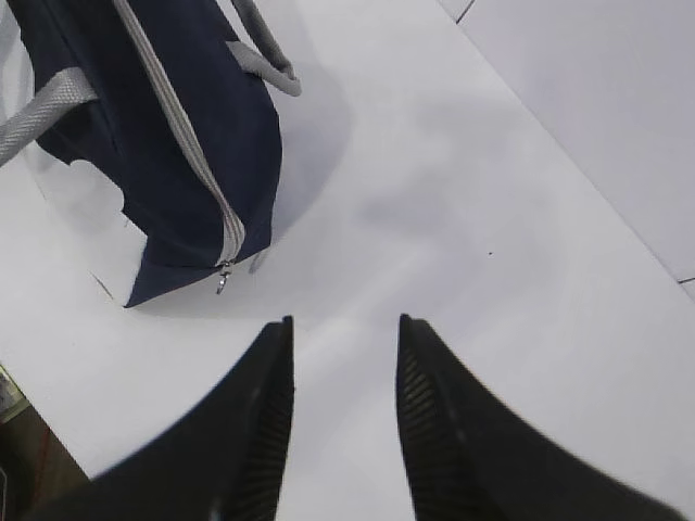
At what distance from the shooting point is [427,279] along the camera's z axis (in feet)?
1.76

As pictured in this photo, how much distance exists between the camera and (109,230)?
0.36m

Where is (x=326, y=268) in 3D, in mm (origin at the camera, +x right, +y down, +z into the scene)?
(-23, 26, 505)

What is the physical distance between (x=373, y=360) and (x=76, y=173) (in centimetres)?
29.0

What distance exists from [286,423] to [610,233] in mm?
623

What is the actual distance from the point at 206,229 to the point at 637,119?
47.7 centimetres

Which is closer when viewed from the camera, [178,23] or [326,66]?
[178,23]

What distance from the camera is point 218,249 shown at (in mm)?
332

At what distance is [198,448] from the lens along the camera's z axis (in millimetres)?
71

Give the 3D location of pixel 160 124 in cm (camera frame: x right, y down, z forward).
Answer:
(-10.5, -6.4, 29.5)

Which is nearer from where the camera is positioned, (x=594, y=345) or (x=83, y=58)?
(x=83, y=58)

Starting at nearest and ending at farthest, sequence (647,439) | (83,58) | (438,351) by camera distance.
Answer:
(438,351) < (83,58) < (647,439)

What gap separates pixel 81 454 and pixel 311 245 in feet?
0.81

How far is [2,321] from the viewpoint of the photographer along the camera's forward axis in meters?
0.41

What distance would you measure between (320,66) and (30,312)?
0.36m

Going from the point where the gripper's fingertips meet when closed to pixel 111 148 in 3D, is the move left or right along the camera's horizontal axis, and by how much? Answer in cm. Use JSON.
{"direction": "left", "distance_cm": 12.0}

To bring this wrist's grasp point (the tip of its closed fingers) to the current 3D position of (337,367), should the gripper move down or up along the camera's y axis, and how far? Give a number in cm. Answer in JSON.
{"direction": "down", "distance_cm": 8.8}

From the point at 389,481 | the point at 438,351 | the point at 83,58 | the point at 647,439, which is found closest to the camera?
the point at 438,351

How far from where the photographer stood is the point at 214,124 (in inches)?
11.87

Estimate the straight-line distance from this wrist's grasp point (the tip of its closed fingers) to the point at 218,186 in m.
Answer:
0.21

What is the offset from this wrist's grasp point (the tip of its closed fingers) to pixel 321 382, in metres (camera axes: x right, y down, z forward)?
(-0.023, 0.099, 0.347)

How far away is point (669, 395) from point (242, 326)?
0.47 meters

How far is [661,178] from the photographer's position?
0.58m

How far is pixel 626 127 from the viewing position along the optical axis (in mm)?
580

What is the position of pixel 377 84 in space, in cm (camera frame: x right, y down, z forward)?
(3.0, -17.4, 59.3)

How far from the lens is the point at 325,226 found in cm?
51.8
